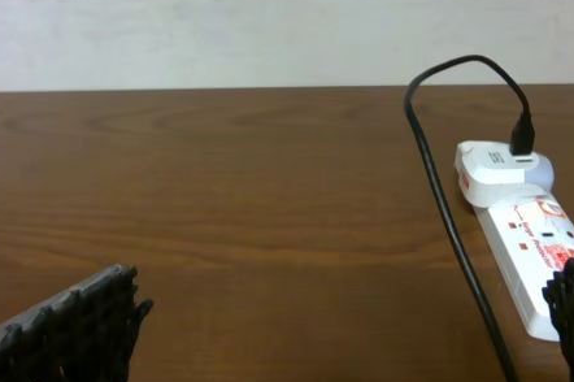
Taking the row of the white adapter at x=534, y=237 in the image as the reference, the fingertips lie below it.
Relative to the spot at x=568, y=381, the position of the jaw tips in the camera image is higher.
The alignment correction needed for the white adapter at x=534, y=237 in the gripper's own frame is 5.7 inches to the right and 4.4 inches down.
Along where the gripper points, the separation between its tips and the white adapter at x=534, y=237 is 7.1 inches.
